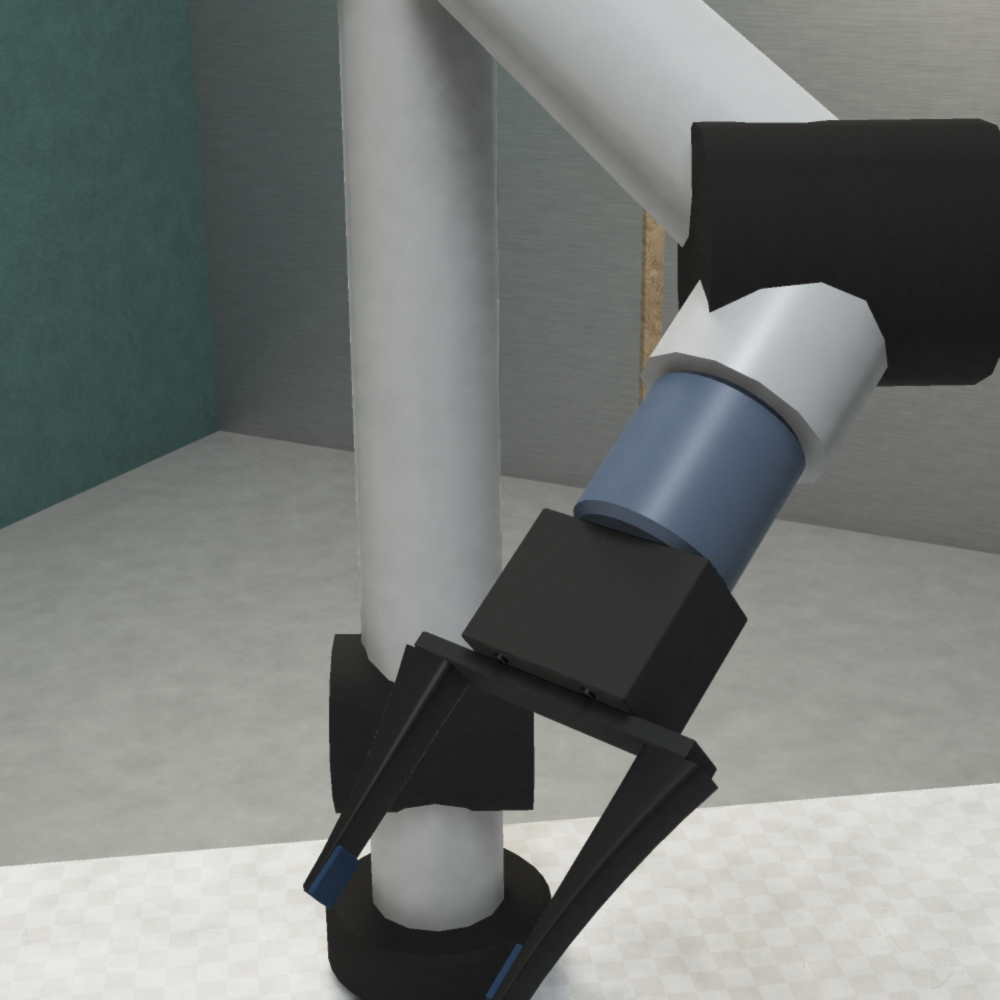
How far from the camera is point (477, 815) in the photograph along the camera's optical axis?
2.580 feet

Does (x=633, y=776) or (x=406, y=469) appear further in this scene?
(x=406, y=469)

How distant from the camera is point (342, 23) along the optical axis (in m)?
0.692

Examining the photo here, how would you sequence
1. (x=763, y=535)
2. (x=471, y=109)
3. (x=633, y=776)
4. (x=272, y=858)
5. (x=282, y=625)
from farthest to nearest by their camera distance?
1. (x=282, y=625)
2. (x=272, y=858)
3. (x=471, y=109)
4. (x=763, y=535)
5. (x=633, y=776)

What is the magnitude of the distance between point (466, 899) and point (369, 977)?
5.9 centimetres

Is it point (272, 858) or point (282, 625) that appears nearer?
point (272, 858)

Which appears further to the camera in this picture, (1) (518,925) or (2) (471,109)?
(1) (518,925)

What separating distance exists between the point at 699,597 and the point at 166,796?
190.1cm

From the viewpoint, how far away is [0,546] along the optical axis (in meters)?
3.157

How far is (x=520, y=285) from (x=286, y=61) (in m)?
0.689

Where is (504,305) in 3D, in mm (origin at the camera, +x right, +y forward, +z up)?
(9, 3391, 398)

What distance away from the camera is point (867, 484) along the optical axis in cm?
314.7

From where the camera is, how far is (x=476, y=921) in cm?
80.5

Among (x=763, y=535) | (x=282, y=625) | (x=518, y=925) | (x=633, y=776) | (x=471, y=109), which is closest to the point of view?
(x=633, y=776)

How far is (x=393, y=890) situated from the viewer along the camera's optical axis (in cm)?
80.0

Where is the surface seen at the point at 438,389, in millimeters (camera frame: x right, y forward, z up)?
(-27, 716, 48)

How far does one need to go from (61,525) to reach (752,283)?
2918 mm

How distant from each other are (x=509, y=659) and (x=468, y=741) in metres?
0.274

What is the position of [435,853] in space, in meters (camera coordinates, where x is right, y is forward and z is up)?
(-0.031, 0.784, -0.167)

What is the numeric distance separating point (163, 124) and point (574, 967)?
2961mm

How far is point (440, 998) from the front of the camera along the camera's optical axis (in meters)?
0.784

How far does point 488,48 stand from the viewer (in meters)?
0.631

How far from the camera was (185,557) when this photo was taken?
309.5 cm
